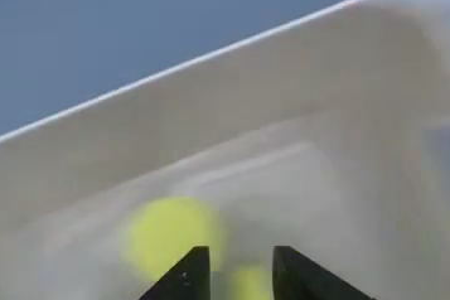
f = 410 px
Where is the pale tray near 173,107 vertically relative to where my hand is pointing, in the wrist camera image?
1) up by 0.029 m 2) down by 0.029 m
1

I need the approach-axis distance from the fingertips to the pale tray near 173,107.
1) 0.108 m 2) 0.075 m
1

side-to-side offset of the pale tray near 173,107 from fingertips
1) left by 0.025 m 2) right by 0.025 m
1

